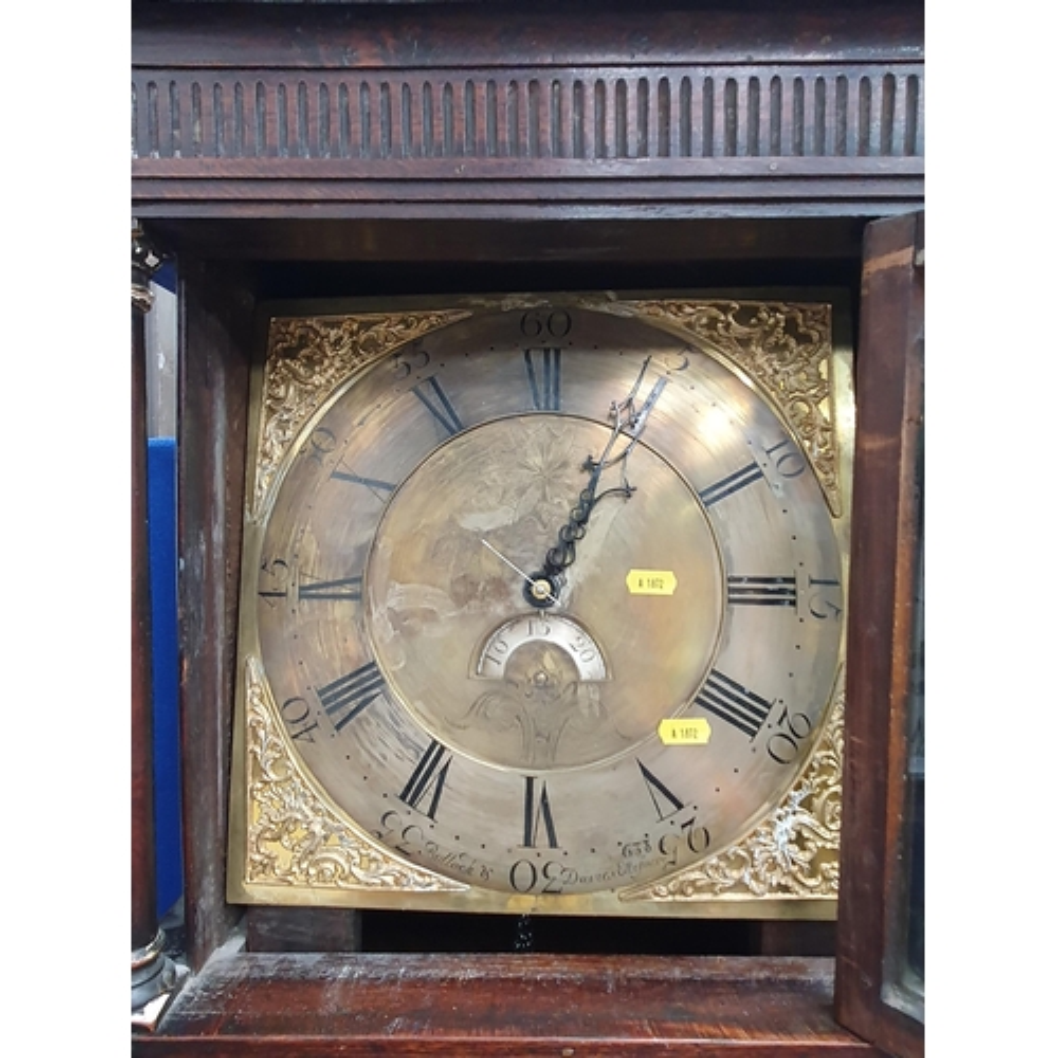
Give me the range from the camera to the ornate brass spandrel seen at x=307, y=819. (Unit: cm) Answer in a sentence.
From the lens, the ornate brass spandrel seen at x=307, y=819 is about 52 centimetres away.

length the ornate brass spandrel seen at x=307, y=819 please
(Unit: cm) Answer in a sentence.
The span of the ornate brass spandrel seen at x=307, y=819 along its longest direction is 14 centimetres.

